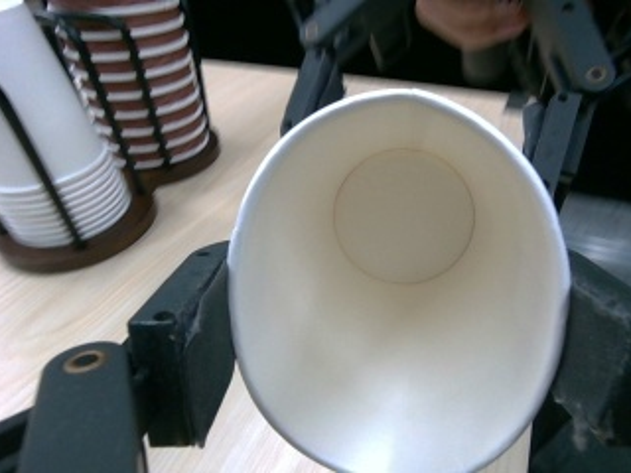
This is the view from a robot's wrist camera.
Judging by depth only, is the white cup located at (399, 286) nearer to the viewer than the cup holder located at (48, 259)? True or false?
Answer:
true
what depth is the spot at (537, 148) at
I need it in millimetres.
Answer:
127 mm, roughly.
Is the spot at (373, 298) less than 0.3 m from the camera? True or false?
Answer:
true
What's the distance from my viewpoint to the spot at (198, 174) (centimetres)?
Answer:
About 37 cm from the camera.
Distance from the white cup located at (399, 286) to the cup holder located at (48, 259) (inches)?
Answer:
I get 10 in.
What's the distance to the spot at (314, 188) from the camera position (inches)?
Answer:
Approximately 4 in.
